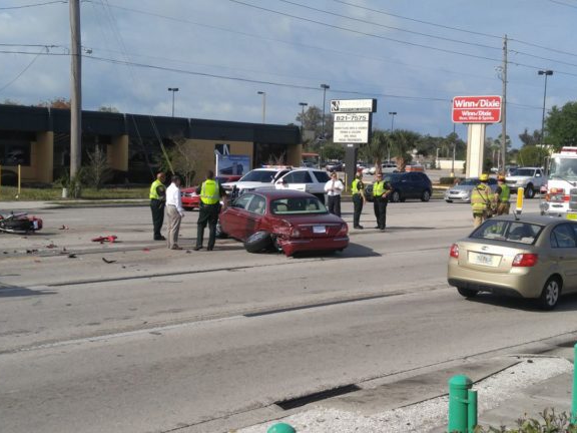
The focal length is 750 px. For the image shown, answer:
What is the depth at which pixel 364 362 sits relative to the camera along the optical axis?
8058 mm

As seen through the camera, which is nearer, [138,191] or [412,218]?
[412,218]

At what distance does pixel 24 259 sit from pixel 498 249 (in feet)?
30.7

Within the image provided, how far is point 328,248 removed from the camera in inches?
639

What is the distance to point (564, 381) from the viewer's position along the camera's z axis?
739cm

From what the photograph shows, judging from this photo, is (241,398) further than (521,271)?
No

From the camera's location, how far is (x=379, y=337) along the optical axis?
9242mm

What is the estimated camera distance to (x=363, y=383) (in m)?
7.30

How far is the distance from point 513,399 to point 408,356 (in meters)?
1.73

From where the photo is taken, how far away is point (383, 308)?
1117 cm

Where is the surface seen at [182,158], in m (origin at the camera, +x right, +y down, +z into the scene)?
(-6.62, -3.61, 46.57)

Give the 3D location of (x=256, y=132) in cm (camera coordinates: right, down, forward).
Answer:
(-243, -643, 5742)

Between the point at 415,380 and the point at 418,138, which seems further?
the point at 418,138

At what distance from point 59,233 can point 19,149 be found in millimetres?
28317

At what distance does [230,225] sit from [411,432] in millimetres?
12241

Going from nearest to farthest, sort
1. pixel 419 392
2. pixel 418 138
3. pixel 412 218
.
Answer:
pixel 419 392 < pixel 412 218 < pixel 418 138

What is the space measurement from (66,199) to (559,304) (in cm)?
2654

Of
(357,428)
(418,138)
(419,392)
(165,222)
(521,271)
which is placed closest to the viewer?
(357,428)

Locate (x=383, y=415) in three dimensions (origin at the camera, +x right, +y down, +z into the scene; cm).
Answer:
(79, 167, 629)

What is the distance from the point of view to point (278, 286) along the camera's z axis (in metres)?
12.7

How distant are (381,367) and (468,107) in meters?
57.7

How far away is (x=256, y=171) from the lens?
32.4 metres

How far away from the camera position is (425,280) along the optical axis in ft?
46.4
